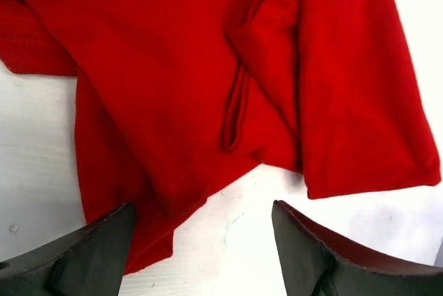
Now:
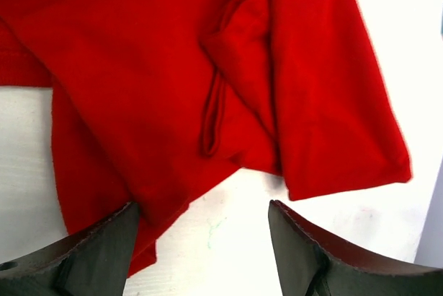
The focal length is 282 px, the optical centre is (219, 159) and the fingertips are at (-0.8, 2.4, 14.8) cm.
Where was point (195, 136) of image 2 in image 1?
[216, 130]
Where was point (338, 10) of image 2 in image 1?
[371, 2]
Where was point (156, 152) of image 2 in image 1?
[177, 145]
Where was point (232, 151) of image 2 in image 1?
[253, 146]
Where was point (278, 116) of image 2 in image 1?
[301, 112]
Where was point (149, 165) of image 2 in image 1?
[169, 158]
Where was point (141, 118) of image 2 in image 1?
[163, 110]
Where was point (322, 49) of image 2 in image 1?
[351, 43]
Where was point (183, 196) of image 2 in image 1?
[201, 190]
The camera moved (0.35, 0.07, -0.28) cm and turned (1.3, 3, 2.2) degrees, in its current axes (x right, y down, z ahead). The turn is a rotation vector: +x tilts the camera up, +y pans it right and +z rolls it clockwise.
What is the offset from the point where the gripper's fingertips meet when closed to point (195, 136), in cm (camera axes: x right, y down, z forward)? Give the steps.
Same point in image 1: (216, 130)
Lens distortion: small
With the camera's turn undone = (216, 130) rotated by (-1.3, -3, -2.2) degrees = (200, 137)
Shift in x = 200 - 195 = 5 px, too small to triangulate
Estimated depth ≈ 16.9 cm
Right of the camera = (x - centre x) * depth / focal length = (195 - 219) * 16.9 / 282 = -1.4 cm
Down from the camera = (y - centre y) * depth / focal length = (136 - 159) * 16.9 / 282 = -1.4 cm
Offset = (right, down, depth) - fingertips = (-1.4, -1.4, 16.9) - (-0.8, 2.4, 14.8) = (-0.6, -3.8, 2.1) cm
If I closed now, would that point be between the fingertips? no
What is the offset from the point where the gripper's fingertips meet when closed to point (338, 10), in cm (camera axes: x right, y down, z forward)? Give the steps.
Same point in image 1: (371, 2)
Lens distortion: small
With the camera's turn undone = (371, 2) rotated by (-1.3, -3, -2.2) degrees = (345, 9)
Shift in x = 345 - 338 = 7 px, too small to triangulate
Estimated depth ≈ 18.4 cm
Right of the camera ≈ 7.9 cm
Down from the camera ≈ -9.9 cm
Offset = (right, down, depth) - fingertips = (7.9, -9.9, 18.4) - (-0.8, 2.4, 14.8) = (8.7, -12.3, 3.6) cm
If I closed now, would that point be between the fingertips? no
